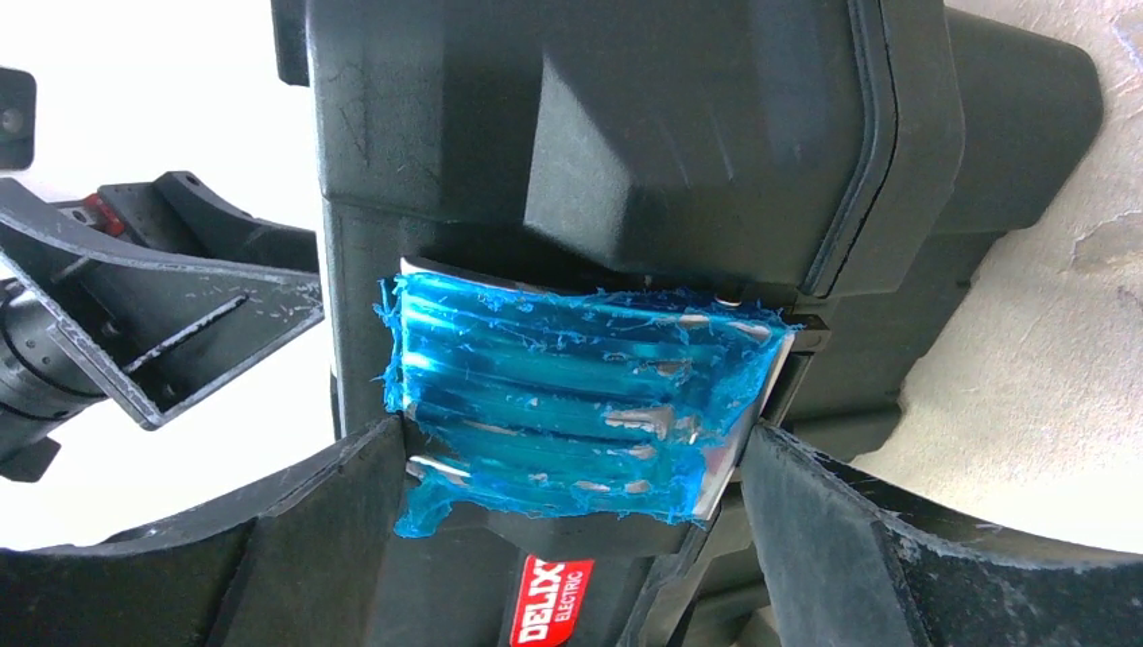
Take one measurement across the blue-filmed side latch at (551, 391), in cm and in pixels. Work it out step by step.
Actual span ≈ 8.8 cm
Edge pixels: (385, 401), (773, 379)
Span in the image = sqrt((773 - 385)^2 + (401 - 379)^2) = 389 px
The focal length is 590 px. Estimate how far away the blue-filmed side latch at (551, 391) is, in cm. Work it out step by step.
Distance = focal length * actual span / span in the image = 590 * 8.8 / 389 = 13.3 cm
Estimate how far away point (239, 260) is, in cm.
31.0
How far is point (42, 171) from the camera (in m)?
0.55
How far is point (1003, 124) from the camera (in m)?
0.15
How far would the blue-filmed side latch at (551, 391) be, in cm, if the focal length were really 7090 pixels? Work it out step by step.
Distance = focal length * actual span / span in the image = 7090 * 8.8 / 389 = 160.4 cm
